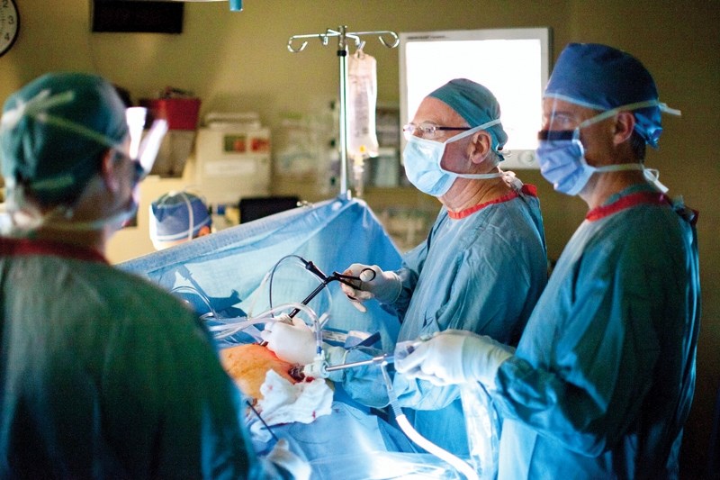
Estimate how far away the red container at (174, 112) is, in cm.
391.2
